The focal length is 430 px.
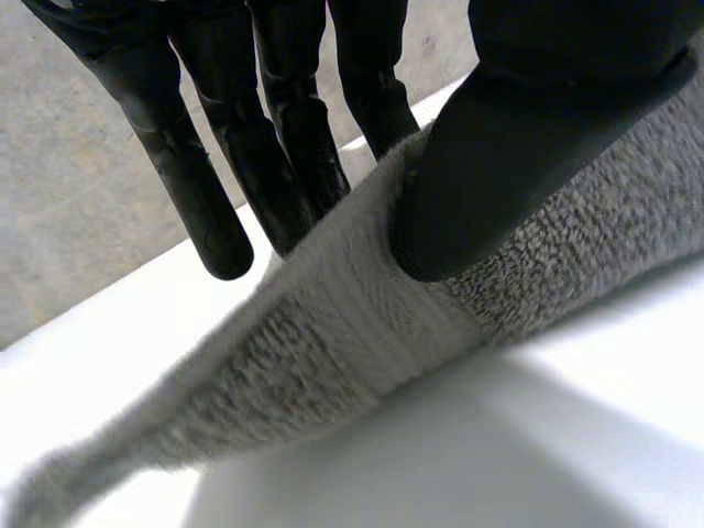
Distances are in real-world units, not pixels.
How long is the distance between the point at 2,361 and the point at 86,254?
6.14 inches

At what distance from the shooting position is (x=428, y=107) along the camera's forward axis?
645mm

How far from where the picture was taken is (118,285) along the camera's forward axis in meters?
0.555

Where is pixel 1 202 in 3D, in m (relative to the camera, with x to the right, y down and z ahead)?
(-0.432, -0.080, 0.526)

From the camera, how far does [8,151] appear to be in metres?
0.517

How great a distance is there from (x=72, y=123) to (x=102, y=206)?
0.106 metres

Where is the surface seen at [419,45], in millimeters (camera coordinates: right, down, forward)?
(106, -354, 684)

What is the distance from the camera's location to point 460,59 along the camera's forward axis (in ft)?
2.349

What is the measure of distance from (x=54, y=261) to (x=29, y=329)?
3.91 inches

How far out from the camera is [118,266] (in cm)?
59.2

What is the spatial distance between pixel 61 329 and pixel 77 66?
1.048ft

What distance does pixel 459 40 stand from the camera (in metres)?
0.708

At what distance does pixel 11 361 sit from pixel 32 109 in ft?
0.979

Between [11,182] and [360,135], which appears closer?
[11,182]

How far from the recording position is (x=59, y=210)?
551 mm

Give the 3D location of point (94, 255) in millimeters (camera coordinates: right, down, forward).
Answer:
(-349, -16, 577)

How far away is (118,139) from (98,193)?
0.247 feet

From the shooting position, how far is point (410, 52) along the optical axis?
0.680m

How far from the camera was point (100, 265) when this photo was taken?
1.914 ft
